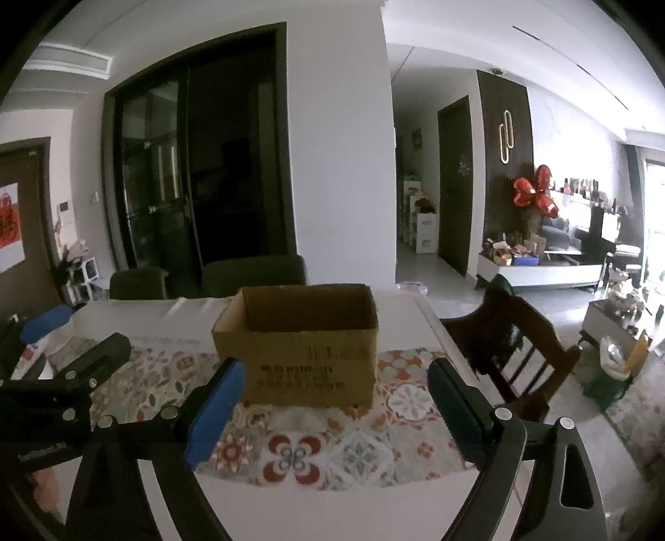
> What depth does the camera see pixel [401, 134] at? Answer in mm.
about 3871 millimetres
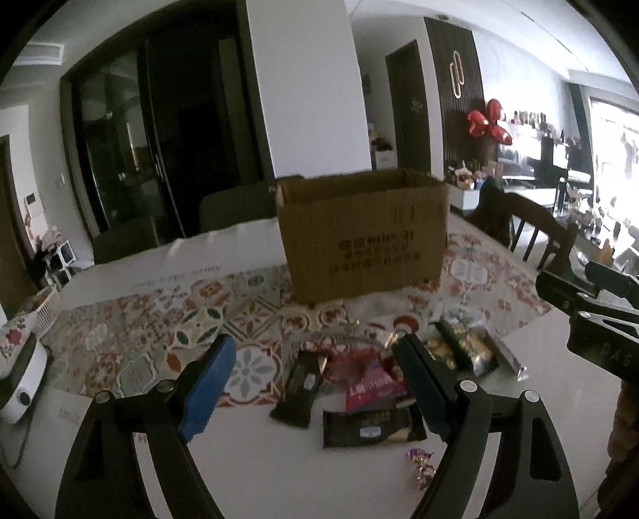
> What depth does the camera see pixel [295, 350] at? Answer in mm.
about 284 millimetres
